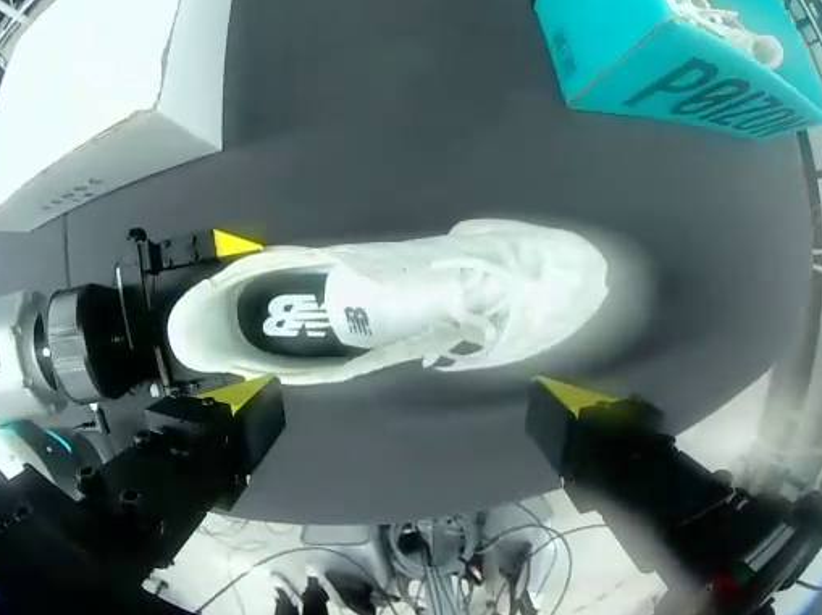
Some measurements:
Question: If the shoebox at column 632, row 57 is going to bump into the shoe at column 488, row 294 by moving sideways, it has to move which way in the picture, left or right?
Answer: left

Question: Which side of the shoe is the midpoint between the shoe and the shoebox, right or left?
Answer: right

Question: Reading the image from its top edge downward, does the shoebox come before the shoe?
Answer: yes

